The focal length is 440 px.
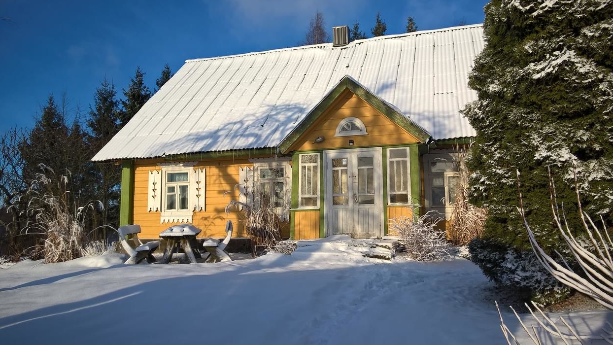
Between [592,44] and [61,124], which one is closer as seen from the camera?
[592,44]

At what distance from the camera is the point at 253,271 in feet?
21.3

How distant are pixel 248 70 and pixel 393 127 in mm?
8430

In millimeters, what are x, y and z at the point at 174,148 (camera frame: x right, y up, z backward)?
(-3774, 698, -12608)

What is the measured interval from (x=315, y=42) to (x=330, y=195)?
2388 cm

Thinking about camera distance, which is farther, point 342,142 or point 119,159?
point 119,159

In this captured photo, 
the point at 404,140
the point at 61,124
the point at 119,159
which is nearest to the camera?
the point at 404,140

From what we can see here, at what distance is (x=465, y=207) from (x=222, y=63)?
11.9 m

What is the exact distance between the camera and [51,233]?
8842 millimetres

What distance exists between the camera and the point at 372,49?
15.9 meters

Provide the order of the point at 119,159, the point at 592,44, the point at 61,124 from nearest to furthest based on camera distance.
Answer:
the point at 592,44, the point at 119,159, the point at 61,124

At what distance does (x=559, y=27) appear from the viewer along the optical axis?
4.86 m

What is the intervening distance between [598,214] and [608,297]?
244cm

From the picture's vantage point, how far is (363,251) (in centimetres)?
836

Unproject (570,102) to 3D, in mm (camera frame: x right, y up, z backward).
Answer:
(2798, 739, -4673)

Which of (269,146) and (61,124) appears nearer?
(269,146)

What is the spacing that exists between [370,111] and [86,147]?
1714 cm

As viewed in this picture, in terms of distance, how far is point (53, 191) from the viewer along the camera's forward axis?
9907 mm

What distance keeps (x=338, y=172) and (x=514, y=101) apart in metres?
5.38

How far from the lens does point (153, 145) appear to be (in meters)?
13.1

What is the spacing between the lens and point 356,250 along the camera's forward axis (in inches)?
333

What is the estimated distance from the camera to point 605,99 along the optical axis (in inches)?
176

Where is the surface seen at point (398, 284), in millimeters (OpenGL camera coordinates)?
(1284, -1566, -6144)
